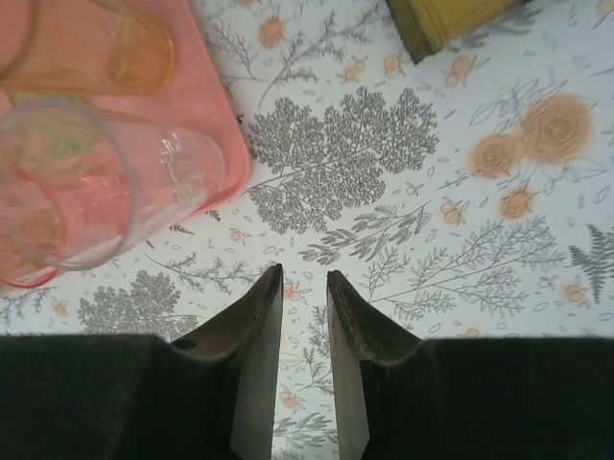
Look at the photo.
point (340, 383) range from camera: 0.10 meters.
farther from viewpoint point (212, 199) vs point (271, 365): Point (212, 199).
point (457, 345) depth estimate: 0.04 meters.
